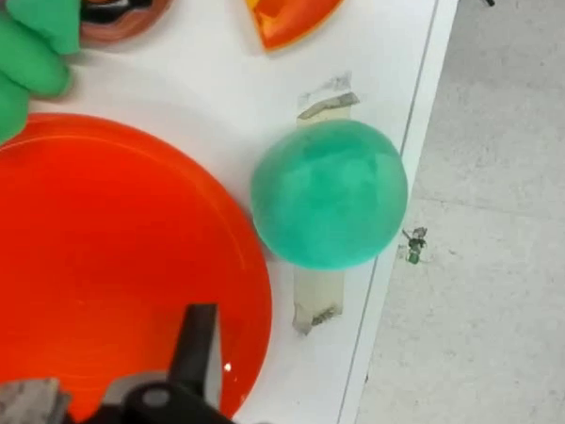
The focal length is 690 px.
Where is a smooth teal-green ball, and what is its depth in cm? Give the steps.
Pixel: (330, 179)
Edge pixels: (251, 195), (407, 195)
Apparent size = 407 - 251 = 156 px
Physical size ≈ 6.5 cm
Depth = focal length × physical size / apparent size = 690 × 6.5 / 156 = 28.8 cm
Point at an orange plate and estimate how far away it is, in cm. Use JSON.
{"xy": [54, 240], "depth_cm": 32.9}
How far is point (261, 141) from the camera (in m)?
0.323
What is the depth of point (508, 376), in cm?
133.9
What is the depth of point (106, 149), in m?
0.314
